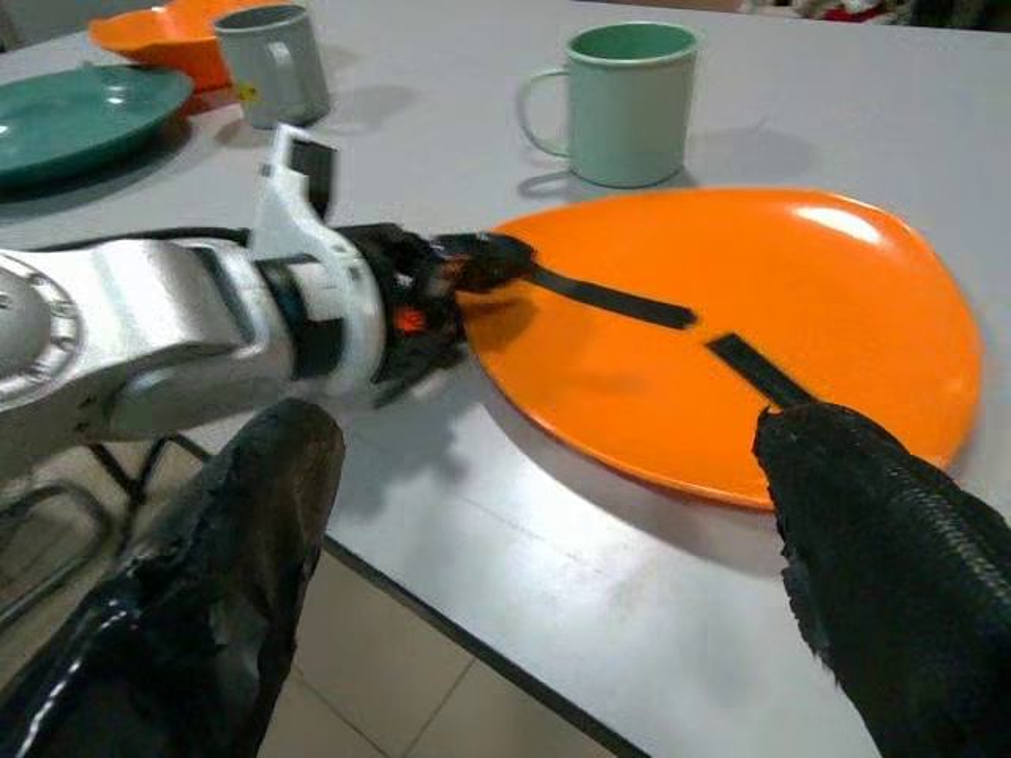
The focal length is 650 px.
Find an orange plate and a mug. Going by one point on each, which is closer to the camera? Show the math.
Orange plate: pixel (823, 280), depth ≈ 31.9 cm
Mug: pixel (269, 40), depth ≈ 48.8 cm
Compare the depths: 31.9 < 48.8
Closer: orange plate
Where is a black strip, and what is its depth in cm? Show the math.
Position in the image: (675, 316)
Edges: (529, 275), (694, 322)
Span in pixels = sqrt((694 - 529)^2 + (322 - 275)^2) = 172 px
Actual span ≈ 8.5 cm
Depth = focal length * actual span / span in pixels = 650 * 8.5 / 172 = 32.1 cm
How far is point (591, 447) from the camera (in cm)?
25.1
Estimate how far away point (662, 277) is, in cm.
33.6
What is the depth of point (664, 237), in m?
0.36
